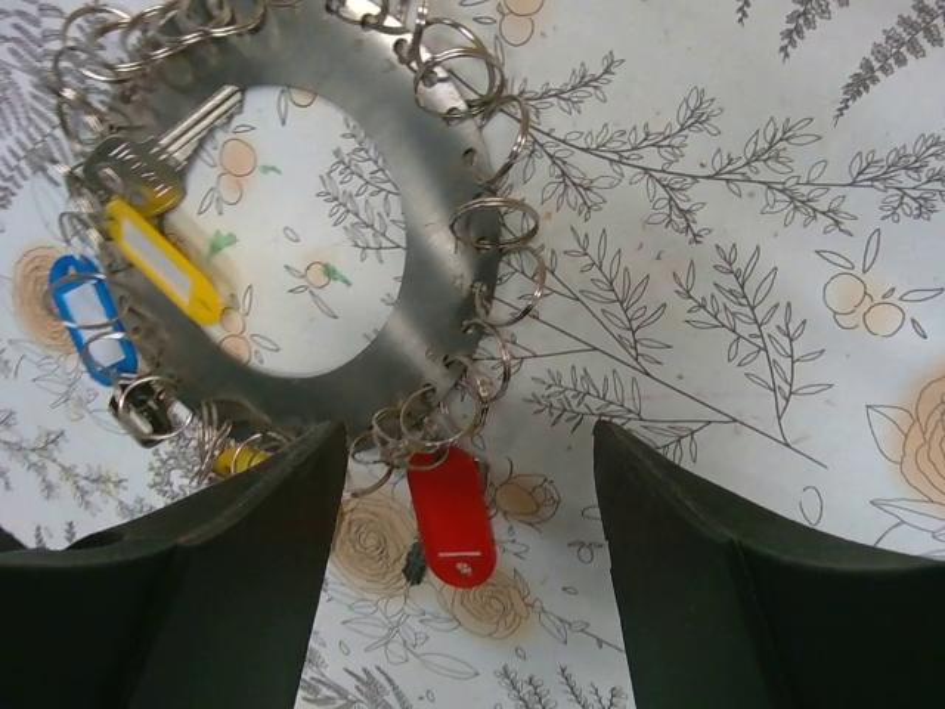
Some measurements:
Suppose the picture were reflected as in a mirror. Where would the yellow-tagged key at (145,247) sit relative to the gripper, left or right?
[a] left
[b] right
[b]
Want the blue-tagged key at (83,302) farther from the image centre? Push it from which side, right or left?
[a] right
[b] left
[a]
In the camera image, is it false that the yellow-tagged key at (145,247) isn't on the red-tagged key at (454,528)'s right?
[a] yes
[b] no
[b]
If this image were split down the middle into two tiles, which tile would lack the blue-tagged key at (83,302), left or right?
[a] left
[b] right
[b]
